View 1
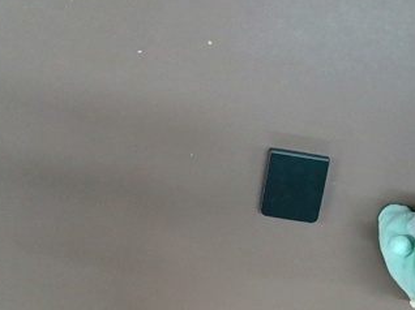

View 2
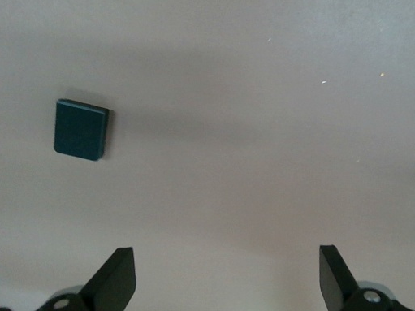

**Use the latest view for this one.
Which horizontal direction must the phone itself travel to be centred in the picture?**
right

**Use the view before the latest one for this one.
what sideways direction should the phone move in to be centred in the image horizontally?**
left

